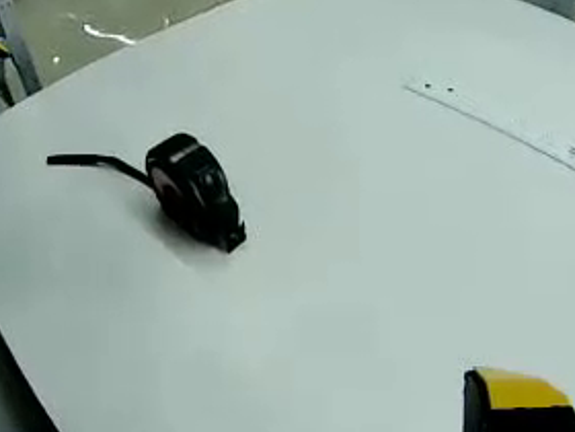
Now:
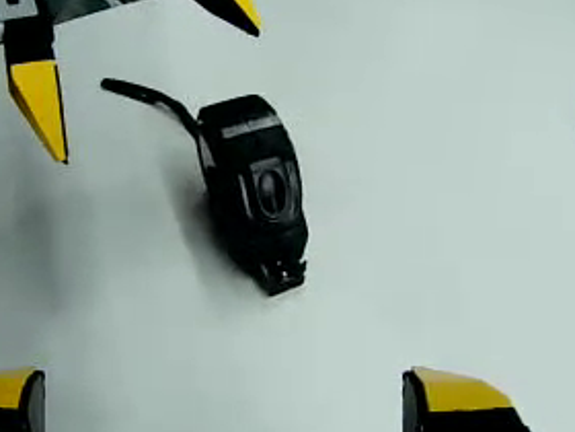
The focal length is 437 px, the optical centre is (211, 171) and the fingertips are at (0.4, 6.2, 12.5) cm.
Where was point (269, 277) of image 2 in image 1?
[224, 241]
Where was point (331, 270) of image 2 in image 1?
[266, 227]
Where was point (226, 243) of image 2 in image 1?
[189, 231]
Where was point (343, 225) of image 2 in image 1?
[269, 202]
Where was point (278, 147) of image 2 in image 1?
[205, 158]
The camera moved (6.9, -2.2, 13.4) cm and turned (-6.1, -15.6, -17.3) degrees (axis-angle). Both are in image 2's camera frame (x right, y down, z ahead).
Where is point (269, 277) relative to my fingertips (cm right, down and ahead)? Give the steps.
Same point in image 1: (224, 241)
Lens distortion: small
Corrected for the turn = (224, 241) rotated by (6.1, 15.6, 17.3) degrees = (329, 215)
Parallax in y = 215 - 277 = -62 px
Pixels from centre = 215 - 171 = 44 px
Depth = (focal length * move down - pixels from centre * move ahead) / parallax = (437 * (-2.2) - 44 * 13.4) / (-62) = (-961.4 - 589.6) / (-62) = -1551 / (-62) = 25.0 cm
Right of the camera ~ 3.4 cm
Down from the camera ~ 6.2 cm
From the fingertips = (right, down, depth) - fingertips = (3.4, 6.2, 25.0) - (0.4, 6.2, 12.5) = (3.0, 0.0, 12.5) cm
If I closed now, would that point be between the fingertips? no
